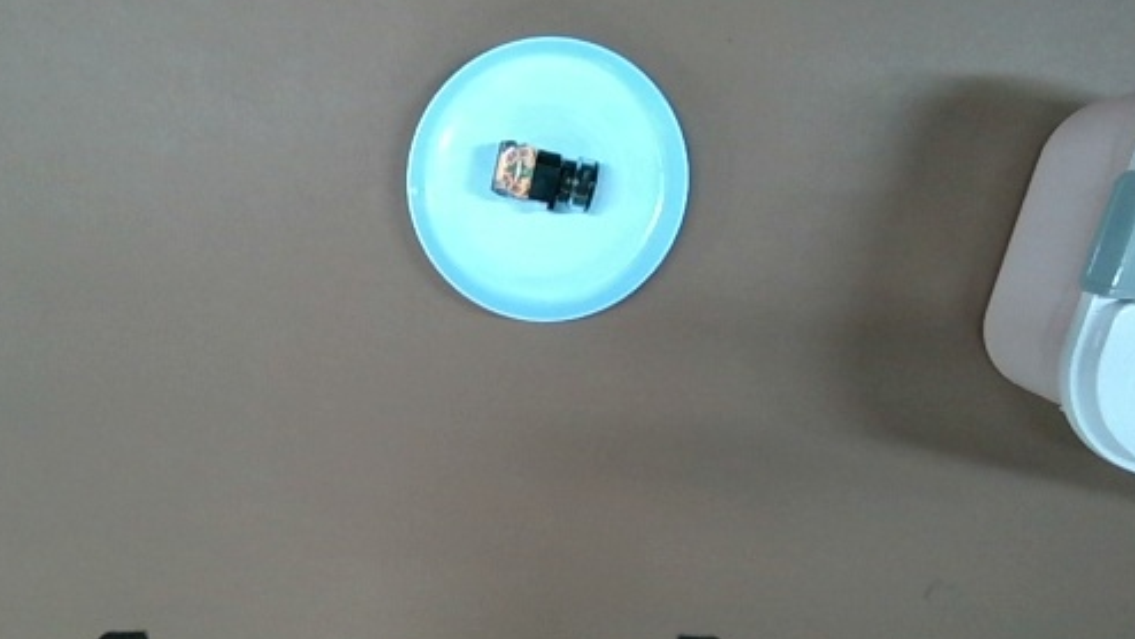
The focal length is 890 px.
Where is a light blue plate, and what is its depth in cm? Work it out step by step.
Pixel: (570, 97)
Endpoints: (547, 37), (547, 320)
Apparent size = 320 - 37 = 283 px
True size: about 18.6 cm
Depth = focal length * true size / apparent size = 890 * 18.6 / 283 = 58.5 cm
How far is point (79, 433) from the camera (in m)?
0.65
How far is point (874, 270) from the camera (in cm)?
61.4
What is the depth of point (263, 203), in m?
0.62
